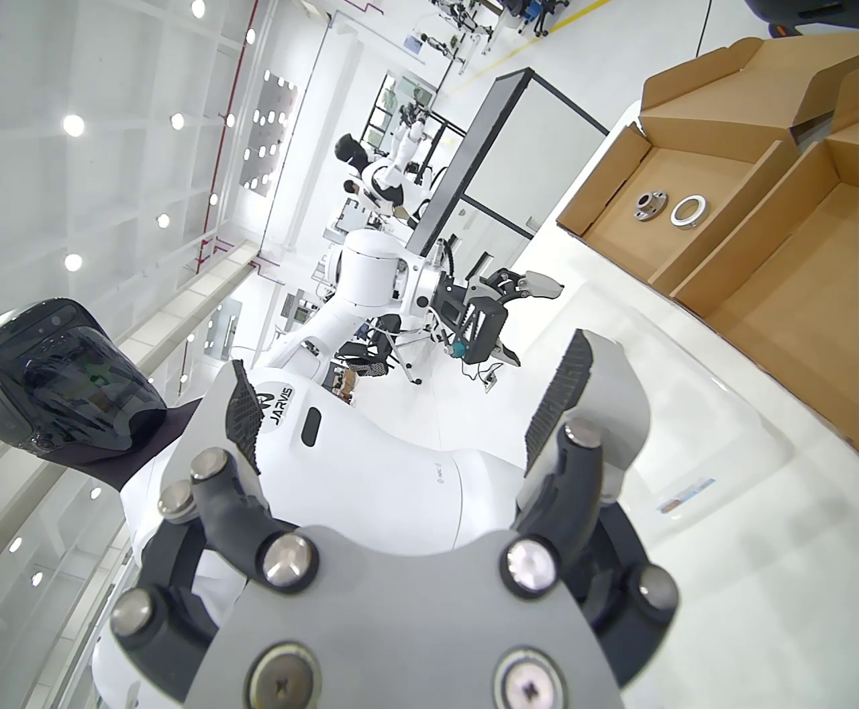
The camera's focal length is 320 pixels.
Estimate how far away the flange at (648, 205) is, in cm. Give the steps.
Actual span ≈ 5.7 cm
Opposite edges: (637, 218), (663, 191)
Span in pixels = sqrt((663 - 637)^2 + (218 - 191)^2) = 37 px
Depth = focal length * actual span / span in pixels = 320 * 5.7 / 37 = 49.3 cm
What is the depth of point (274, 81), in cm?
436.6
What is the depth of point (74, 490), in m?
3.477
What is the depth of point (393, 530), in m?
0.431
